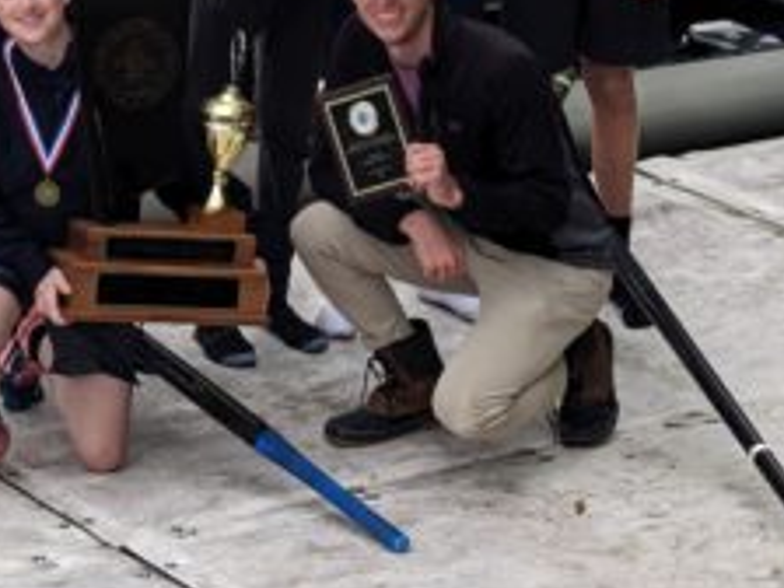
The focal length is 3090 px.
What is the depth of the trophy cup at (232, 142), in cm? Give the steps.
Endpoints: (230, 84), (221, 214)
Real size ≈ 32.4 cm
Apparent size = √((230 − 221)² + (214 − 84)²) = 130 px
Distance = focal length × real size ÷ apparent size = 3090 × 32.4 ÷ 130 = 770.1 cm
